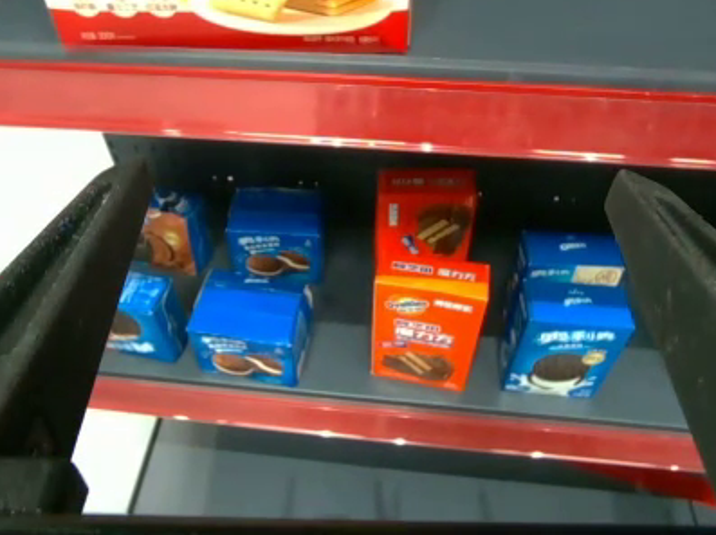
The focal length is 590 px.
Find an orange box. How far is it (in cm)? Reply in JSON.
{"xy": [430, 299], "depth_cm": 61.9}
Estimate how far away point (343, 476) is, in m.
0.99
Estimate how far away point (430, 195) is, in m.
0.64
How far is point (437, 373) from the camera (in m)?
0.68
